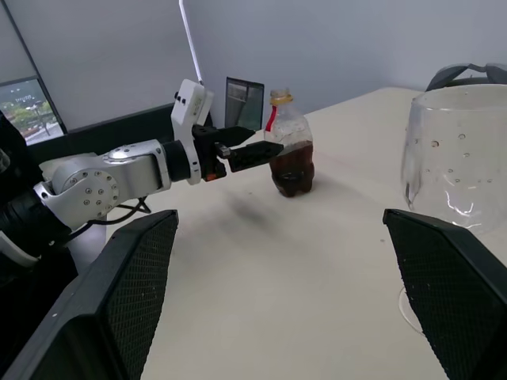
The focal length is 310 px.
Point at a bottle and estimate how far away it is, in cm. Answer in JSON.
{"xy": [287, 128], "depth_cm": 41.9}
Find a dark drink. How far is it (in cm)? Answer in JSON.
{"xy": [293, 170], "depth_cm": 44.1}
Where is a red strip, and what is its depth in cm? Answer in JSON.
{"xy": [275, 110], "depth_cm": 41.9}
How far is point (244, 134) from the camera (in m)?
0.402
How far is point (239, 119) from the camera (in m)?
0.870
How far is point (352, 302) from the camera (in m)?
0.285
